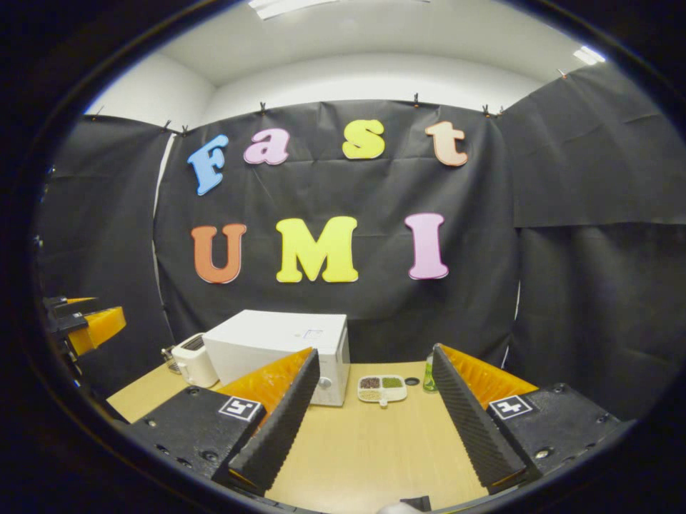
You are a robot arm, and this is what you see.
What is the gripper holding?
The gripper is open and isn't holding anything.
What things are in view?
There is a white boxy appliance, a white container, a divided tray with small contents, a green bottle-like item, colorful letters on a black curtain, and gripper jaws.
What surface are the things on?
A light wooden table.
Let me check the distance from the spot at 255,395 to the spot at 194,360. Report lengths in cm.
About 73 centimetres.
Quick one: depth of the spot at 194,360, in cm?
About 56 centimetres.
